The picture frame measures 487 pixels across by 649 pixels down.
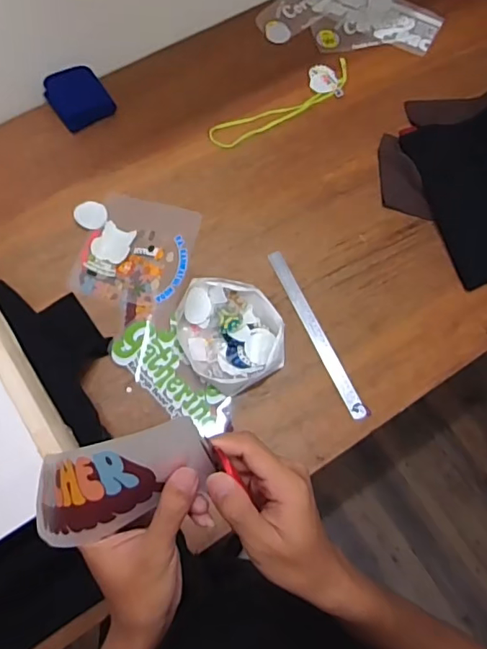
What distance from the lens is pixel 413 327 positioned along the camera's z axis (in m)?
0.911

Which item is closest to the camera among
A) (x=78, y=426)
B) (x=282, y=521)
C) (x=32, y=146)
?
(x=282, y=521)

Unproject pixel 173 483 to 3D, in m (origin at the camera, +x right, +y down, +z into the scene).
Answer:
(-0.045, 0.102, 0.321)

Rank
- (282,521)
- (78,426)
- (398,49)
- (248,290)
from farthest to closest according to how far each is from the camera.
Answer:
(398,49) → (248,290) → (78,426) → (282,521)

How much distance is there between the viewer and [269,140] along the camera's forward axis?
1034 mm

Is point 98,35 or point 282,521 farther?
point 98,35

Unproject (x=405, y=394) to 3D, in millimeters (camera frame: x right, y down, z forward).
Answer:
(272, 118, 860)

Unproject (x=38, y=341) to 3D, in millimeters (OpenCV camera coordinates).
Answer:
(-344, 30, 838)

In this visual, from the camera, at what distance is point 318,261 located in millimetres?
939

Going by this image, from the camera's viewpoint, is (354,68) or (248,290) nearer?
(248,290)

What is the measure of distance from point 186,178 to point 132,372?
0.411 meters

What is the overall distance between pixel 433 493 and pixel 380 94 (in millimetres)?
1169

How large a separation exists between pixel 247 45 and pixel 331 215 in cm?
46.0

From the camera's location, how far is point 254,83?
1.088m

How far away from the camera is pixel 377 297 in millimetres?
932

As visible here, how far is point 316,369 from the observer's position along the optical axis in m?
0.865

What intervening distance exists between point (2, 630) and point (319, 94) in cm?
112.2

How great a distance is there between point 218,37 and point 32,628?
1181 mm

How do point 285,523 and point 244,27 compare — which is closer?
point 285,523

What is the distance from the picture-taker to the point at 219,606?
56.5 cm

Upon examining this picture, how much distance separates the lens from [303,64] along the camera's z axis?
1124 millimetres

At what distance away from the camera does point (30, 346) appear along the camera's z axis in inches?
32.51

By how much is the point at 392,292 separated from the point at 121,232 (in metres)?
0.510
